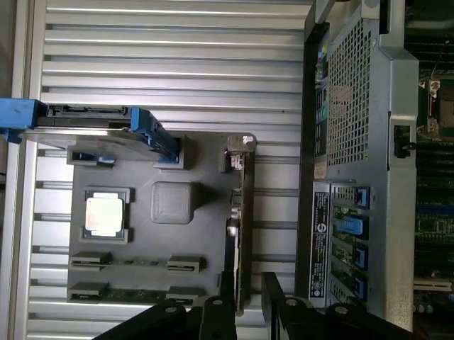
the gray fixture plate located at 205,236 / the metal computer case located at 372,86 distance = 0.232 m
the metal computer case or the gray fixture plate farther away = the gray fixture plate
